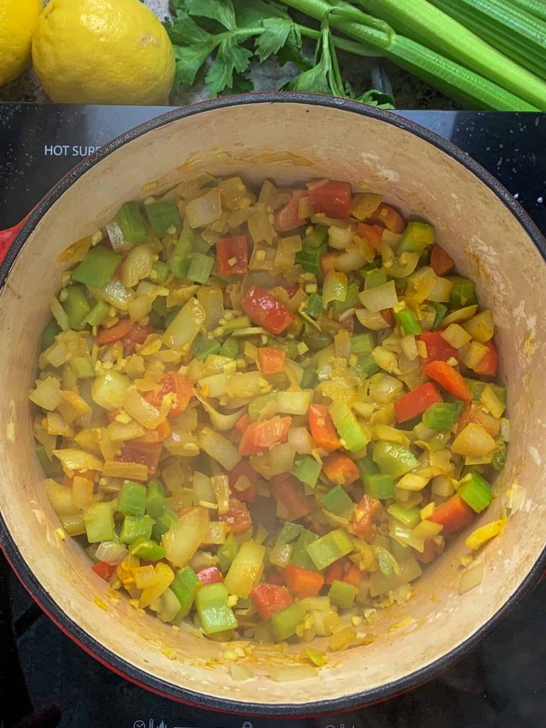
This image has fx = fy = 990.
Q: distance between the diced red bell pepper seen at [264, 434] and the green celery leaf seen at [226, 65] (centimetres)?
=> roughly 17.7 cm
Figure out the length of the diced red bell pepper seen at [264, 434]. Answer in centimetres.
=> roughly 2.7 cm
